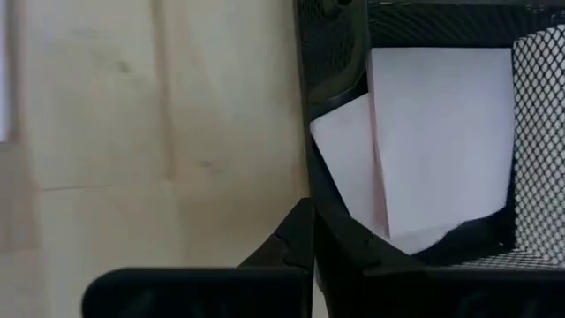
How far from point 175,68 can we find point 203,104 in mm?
17

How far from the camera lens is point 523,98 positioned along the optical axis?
0.129 meters

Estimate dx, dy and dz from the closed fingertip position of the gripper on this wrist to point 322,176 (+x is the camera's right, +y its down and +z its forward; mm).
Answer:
(6, -12, 9)

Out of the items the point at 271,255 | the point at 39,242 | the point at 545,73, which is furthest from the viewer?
the point at 545,73

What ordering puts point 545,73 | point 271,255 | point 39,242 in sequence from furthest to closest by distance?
point 545,73
point 39,242
point 271,255

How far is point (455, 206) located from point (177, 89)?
13.0 centimetres

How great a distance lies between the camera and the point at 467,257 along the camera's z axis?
0.433 feet

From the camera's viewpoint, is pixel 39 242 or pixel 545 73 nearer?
pixel 39 242

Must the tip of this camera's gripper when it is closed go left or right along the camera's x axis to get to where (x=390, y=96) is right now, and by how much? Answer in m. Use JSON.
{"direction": "right", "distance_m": 0.034}

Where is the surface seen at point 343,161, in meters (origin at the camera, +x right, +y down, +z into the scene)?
(0.025, 0.000, 0.117)

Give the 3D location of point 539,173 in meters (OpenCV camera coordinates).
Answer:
(0.116, 0.006, 0.128)

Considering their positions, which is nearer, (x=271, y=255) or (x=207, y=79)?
(x=271, y=255)

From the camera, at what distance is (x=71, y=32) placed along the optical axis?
100 millimetres

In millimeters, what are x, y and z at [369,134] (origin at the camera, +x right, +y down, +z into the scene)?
(36, -11, 118)

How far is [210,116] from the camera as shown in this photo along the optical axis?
11.4cm

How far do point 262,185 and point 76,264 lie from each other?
76 mm

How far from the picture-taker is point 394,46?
119 millimetres

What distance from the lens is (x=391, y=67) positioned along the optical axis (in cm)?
11.8

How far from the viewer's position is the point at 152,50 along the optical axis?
0.107 meters

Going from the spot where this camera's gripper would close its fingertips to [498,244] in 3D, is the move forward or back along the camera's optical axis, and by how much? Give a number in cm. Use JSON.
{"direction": "forward", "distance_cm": 2.9}

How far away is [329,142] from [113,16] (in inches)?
3.67

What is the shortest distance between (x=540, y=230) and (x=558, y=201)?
0.62 inches

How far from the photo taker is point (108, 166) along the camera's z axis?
0.106 metres

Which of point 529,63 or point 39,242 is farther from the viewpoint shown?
point 529,63

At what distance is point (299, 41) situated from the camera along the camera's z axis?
118 millimetres

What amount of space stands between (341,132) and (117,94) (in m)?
0.087

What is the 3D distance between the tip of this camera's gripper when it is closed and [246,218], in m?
0.029
